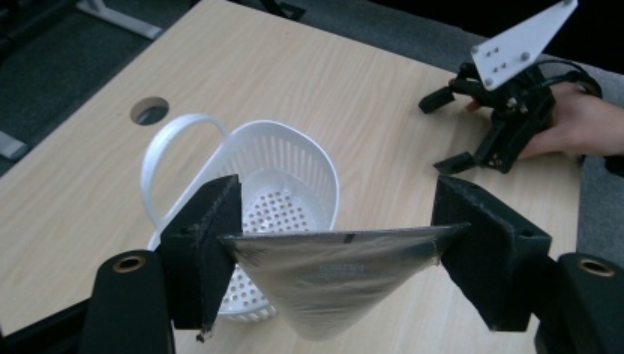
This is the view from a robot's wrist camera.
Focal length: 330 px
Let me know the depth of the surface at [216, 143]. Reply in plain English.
Depth: 0.400 m.
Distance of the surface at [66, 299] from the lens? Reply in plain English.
0.304 m, roughly.
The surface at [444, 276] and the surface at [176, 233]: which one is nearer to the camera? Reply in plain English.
Going with the surface at [176, 233].
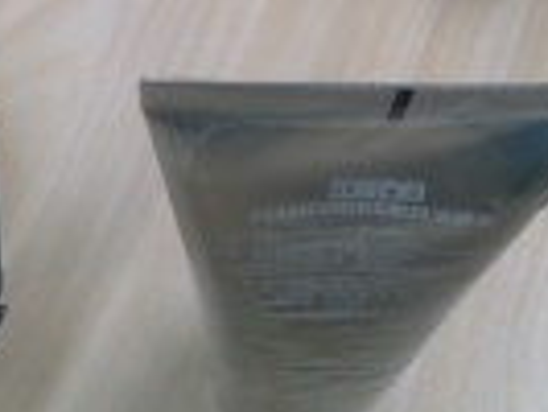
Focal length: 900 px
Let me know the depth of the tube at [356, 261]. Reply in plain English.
Depth: 0.131 m.
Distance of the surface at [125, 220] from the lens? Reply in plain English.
0.253 m, roughly.
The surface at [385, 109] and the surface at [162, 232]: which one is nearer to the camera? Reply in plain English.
Going with the surface at [385, 109].
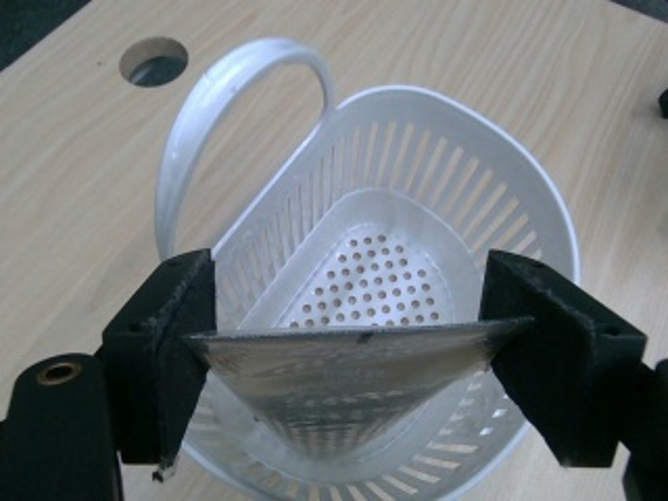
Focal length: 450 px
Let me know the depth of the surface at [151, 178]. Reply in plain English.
Depth: 0.282 m.
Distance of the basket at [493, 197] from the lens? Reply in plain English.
0.201 m, roughly.
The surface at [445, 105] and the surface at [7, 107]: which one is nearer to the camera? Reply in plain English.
Going with the surface at [445, 105].
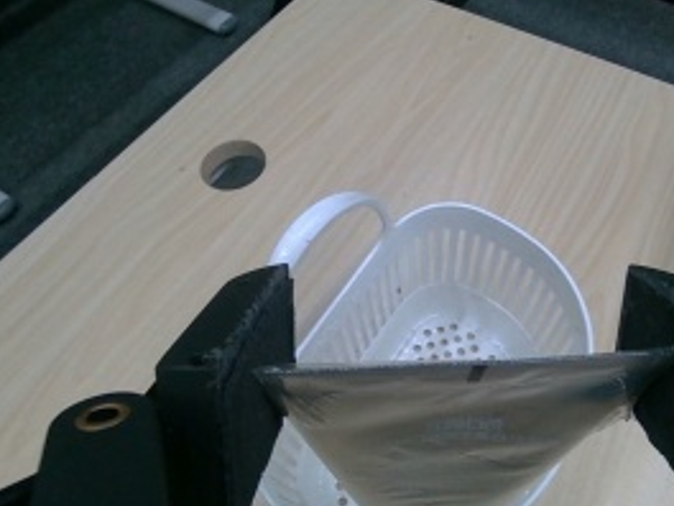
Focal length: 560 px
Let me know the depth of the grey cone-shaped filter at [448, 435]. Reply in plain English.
Depth: 0.079 m.
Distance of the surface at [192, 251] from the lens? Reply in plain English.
0.401 m, roughly.
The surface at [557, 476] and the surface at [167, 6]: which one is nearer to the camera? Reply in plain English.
Going with the surface at [557, 476].
